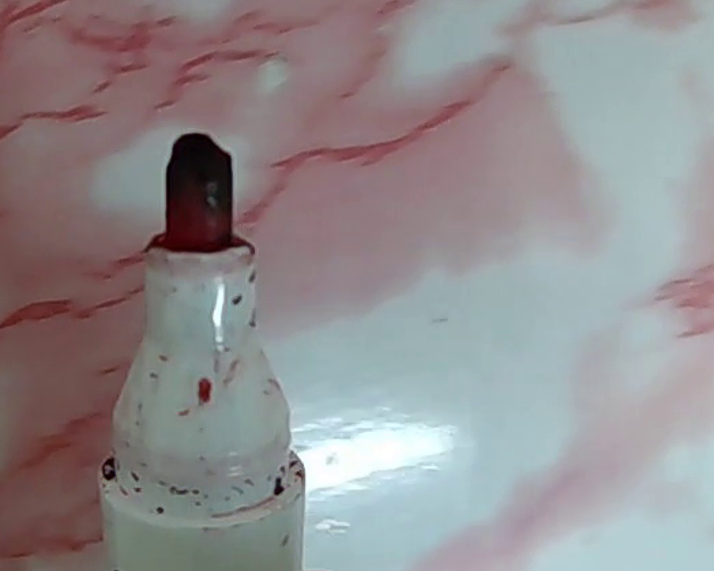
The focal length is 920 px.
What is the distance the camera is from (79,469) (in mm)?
105

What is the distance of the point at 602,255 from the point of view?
13.1 centimetres

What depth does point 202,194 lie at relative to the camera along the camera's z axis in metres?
0.060

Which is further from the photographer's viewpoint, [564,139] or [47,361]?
[564,139]

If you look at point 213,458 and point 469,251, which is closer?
point 213,458

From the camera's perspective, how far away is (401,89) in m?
0.112

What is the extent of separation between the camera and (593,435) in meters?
0.137

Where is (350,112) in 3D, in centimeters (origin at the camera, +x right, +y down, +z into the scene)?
(-0.1, -2.1, 11.0)

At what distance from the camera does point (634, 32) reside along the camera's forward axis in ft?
0.414

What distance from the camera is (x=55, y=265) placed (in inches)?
3.89

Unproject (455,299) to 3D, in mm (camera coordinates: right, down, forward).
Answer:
(13, 2, 121)

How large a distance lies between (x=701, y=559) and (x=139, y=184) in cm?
12.4

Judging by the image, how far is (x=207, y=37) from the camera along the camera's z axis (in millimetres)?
101

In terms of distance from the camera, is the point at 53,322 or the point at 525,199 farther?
the point at 525,199

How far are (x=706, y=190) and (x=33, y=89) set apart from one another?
10.1 cm

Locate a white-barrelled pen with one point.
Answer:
(202, 436)

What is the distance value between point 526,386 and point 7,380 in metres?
0.071
